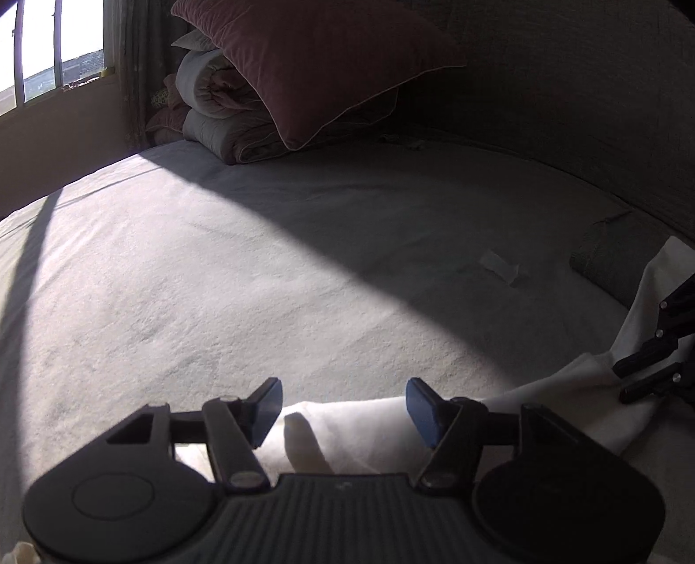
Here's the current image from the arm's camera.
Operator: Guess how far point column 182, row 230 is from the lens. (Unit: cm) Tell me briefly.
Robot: It's roughly 36.7 cm from the lens.
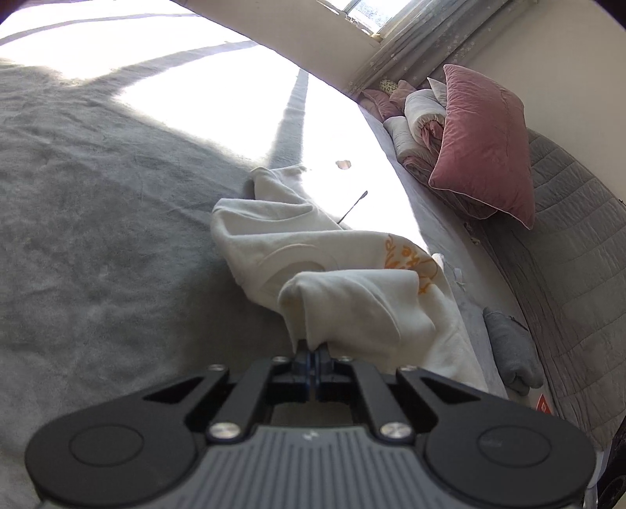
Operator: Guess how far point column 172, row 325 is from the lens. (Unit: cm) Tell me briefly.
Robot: It's roughly 16.9 cm from the lens.
